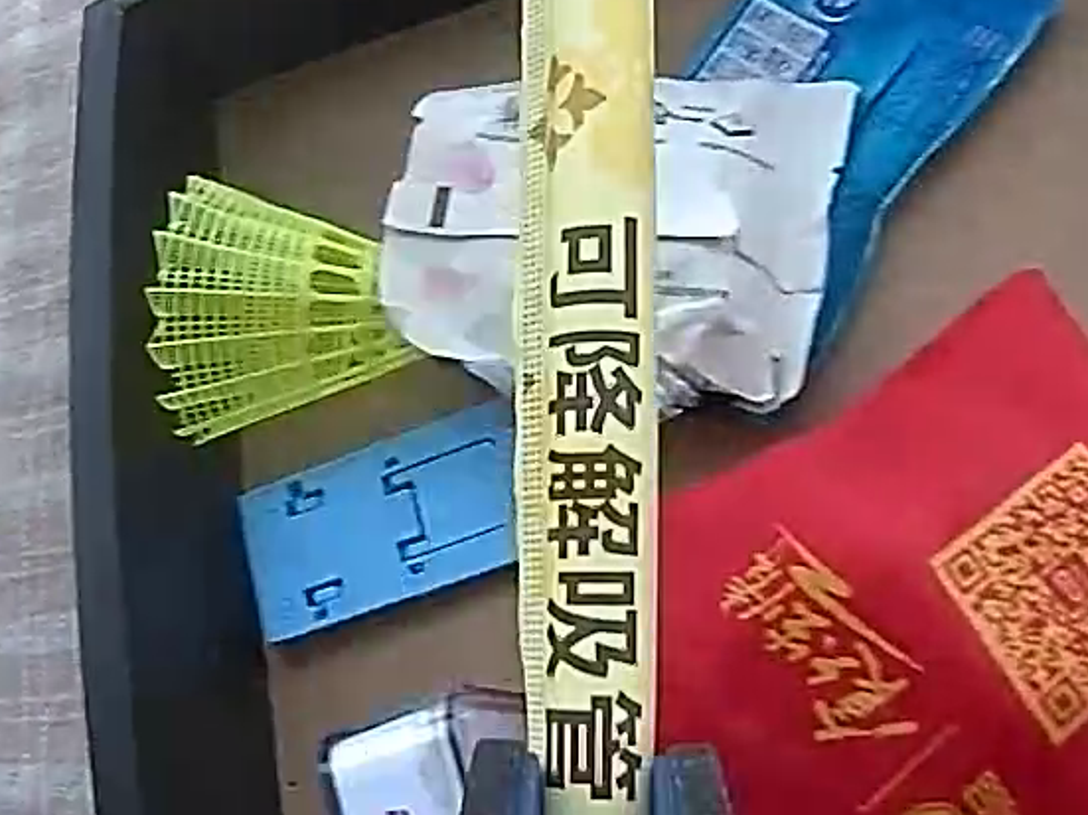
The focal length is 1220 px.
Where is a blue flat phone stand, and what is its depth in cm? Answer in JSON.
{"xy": [374, 535], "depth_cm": 26.0}
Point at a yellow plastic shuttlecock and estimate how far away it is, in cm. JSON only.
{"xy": [265, 310], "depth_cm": 24.5}
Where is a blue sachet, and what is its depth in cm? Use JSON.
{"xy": [887, 36], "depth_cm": 25.4}
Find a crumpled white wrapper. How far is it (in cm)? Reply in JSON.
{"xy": [727, 251], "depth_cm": 23.9}
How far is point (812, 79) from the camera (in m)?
0.257
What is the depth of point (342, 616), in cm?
25.8
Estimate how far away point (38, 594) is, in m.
0.296
